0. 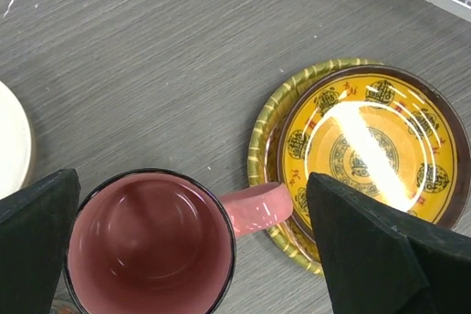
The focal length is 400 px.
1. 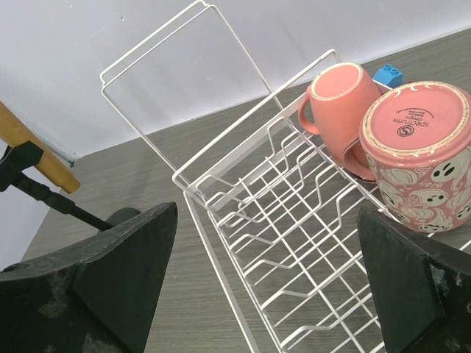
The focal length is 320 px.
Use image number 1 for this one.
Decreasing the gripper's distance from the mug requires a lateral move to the right.
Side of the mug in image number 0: left.
